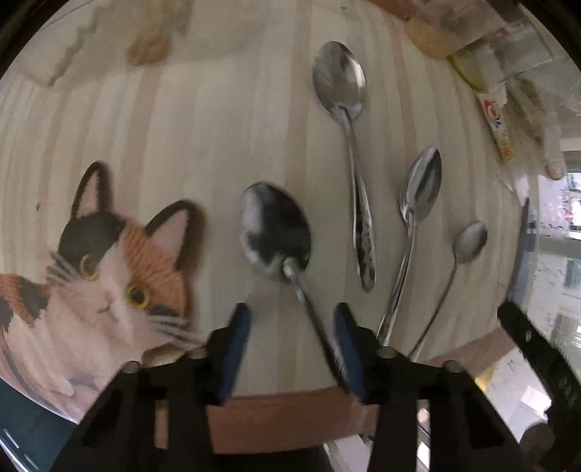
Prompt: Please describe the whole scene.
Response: Several metal spoons lie on a pale surface with a cat picture on the left. Dark gripper fingers reach in from the bottom, close to the handle of the spoon nearest the middle. Some cluttered, blurry items can be seen along the right side.

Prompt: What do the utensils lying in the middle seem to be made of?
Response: They seem to be made of shiny metal.

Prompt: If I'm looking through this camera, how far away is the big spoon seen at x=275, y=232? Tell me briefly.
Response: Depth: 4.3 inches.

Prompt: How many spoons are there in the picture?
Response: Four spoons.

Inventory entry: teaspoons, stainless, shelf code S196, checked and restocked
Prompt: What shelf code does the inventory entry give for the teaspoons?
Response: The shelf code given is S196.

